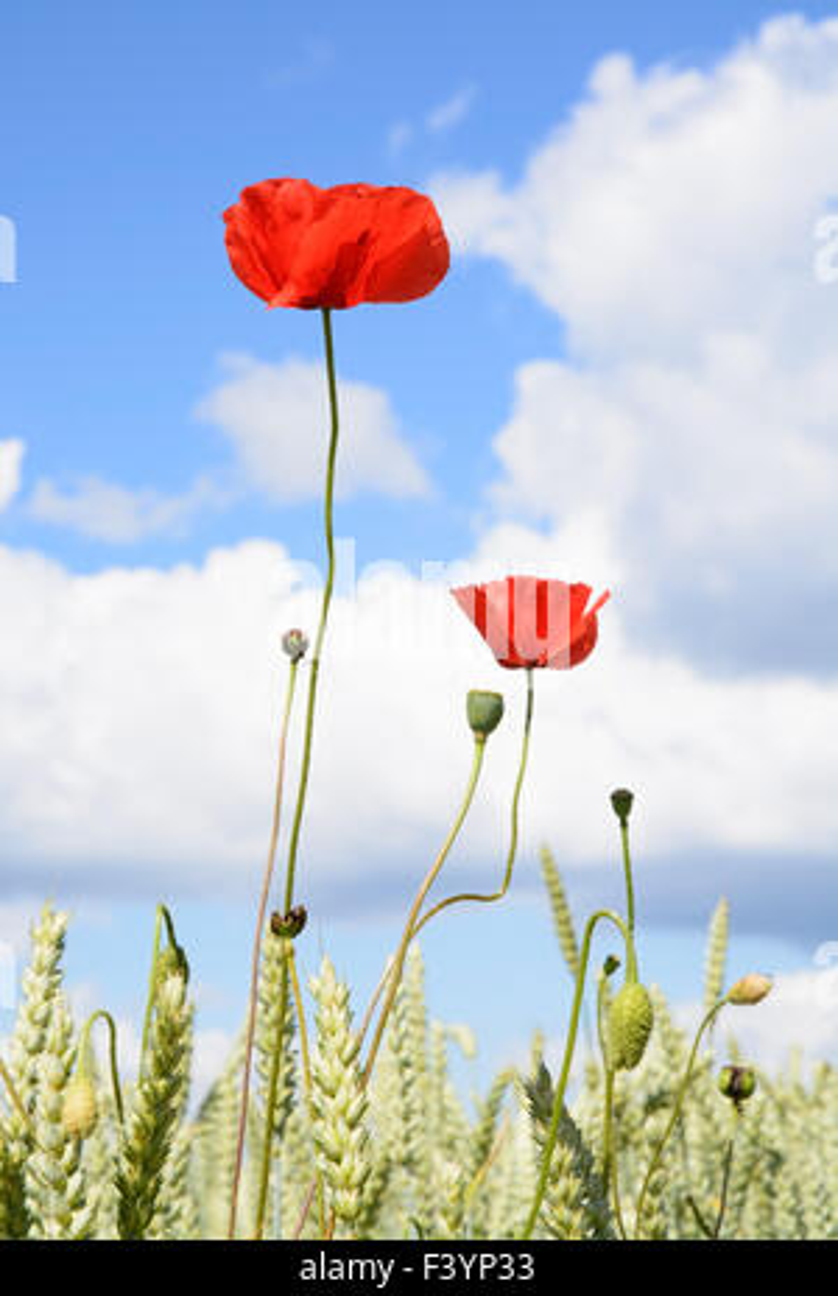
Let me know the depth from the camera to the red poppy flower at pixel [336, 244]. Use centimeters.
About 65.2 cm.
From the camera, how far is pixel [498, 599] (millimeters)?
About 682 mm.
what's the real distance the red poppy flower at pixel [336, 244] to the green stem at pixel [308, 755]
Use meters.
About 0.154 m.
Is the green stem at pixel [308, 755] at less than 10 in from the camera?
No.
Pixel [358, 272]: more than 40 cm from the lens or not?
Yes.
